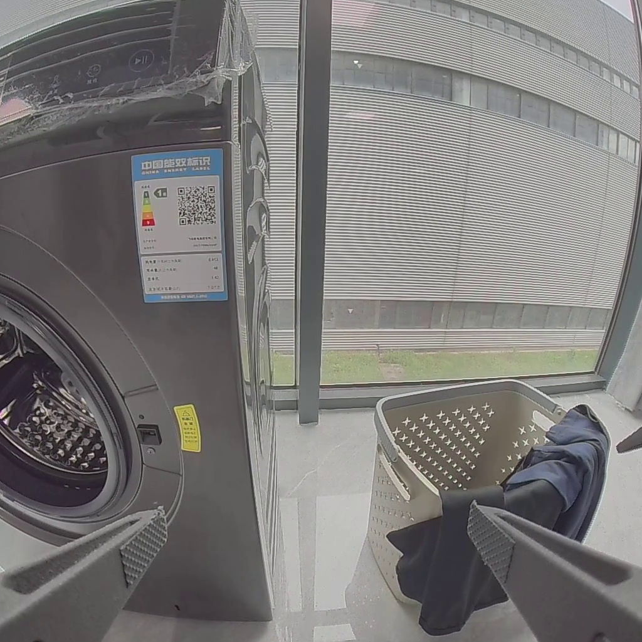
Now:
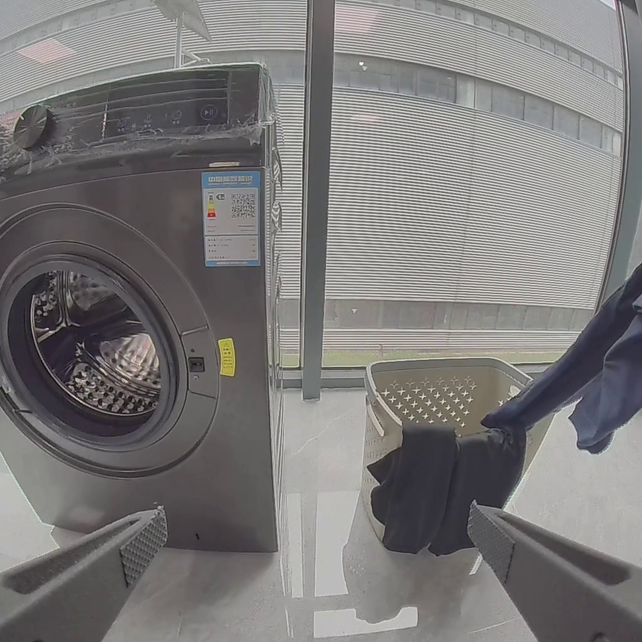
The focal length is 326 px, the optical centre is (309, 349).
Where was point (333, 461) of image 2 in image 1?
[334, 500]
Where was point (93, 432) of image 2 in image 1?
[39, 497]
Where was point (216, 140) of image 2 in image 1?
[151, 102]
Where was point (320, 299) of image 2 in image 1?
[317, 307]
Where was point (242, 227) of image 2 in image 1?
[196, 240]
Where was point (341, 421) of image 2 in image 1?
[342, 450]
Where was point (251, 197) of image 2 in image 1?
[209, 191]
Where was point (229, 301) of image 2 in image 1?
[184, 351]
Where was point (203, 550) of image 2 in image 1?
[186, 615]
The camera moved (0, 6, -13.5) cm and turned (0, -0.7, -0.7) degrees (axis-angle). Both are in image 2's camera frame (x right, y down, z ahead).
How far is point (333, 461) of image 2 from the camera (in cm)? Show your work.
In image 1: (334, 500)
Lens distortion: too large to triangulate
Depth by eye ≈ 91.1 cm
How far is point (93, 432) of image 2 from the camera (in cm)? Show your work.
In image 1: (39, 497)
Lens distortion: too large to triangulate
Depth by eye ≈ 49.9 cm
